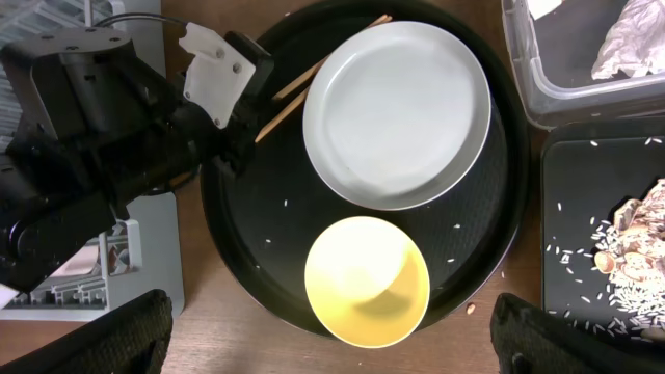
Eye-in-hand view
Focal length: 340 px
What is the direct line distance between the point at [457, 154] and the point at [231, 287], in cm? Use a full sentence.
The direct distance between the point at [457, 154] and the point at [231, 287] works out to 31 cm.
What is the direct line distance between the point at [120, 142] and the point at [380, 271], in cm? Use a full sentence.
The direct distance between the point at [120, 142] and the point at [380, 271] works out to 26 cm.
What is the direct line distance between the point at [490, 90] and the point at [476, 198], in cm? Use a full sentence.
The direct distance between the point at [490, 90] and the point at [476, 198] works out to 10 cm.
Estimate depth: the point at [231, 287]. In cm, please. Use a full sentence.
From where the picture was taken, the point at [231, 287] is about 43 cm away.
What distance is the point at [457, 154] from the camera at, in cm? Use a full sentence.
Measured from the camera, the point at [457, 154] is 32 cm away.
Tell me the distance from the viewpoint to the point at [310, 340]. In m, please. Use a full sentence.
The point at [310, 340] appears at a camera distance of 0.39 m.
